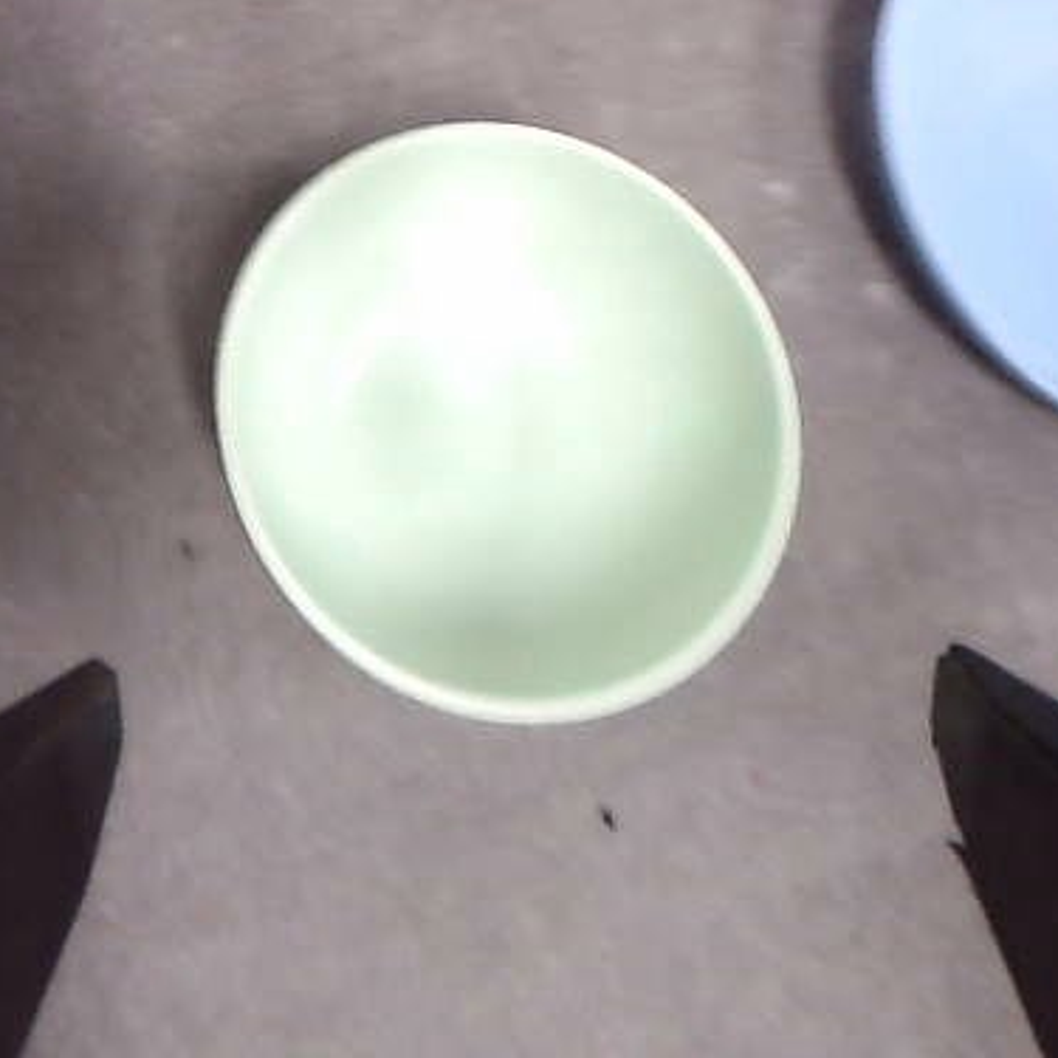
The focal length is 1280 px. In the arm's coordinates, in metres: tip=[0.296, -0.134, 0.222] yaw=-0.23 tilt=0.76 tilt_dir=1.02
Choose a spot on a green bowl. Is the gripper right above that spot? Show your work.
Green bowl: at (506, 407)
Spot straight below the gripper: (301, 790)
Gap right in the picture: about 0.047 m
Gap up in the picture: about 0.097 m
Picture right, in the arm's axes = (cos(yaw), sin(yaw)) = (cos(-0.23), sin(-0.23)) = (0.974, -0.228)
Picture up, in the arm's axes = (-sin(yaw), cos(yaw)) = (0.228, 0.974)
Move = gap right * picture right + gap up * picture up = 0.047 * (0.974, -0.228) + 0.097 * (0.228, 0.974) = (0.068, 0.084) m
Target = tip + move = (0.296, -0.134) + (0.068, 0.084) = (0.364, -0.050) m
Length of the move = sqrt(0.068^2 + 0.084^2) = 0.108 m
Lined up (within 0.02 m)? 0.108 >= 0.02, so no
